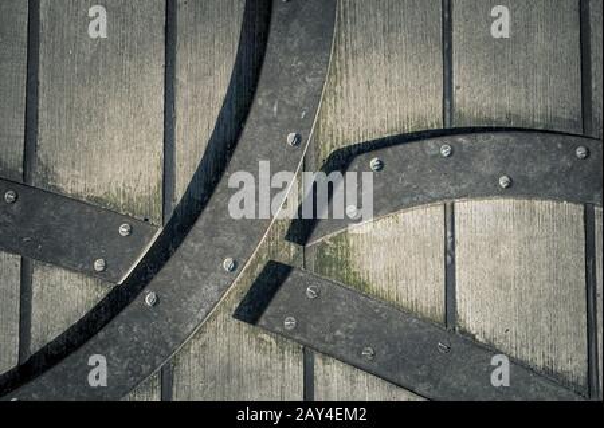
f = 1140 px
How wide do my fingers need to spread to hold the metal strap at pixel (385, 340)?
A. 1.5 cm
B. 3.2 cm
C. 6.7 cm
C. 6.7 cm
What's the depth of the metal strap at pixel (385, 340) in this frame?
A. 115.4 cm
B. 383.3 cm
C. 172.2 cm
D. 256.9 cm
A. 115.4 cm
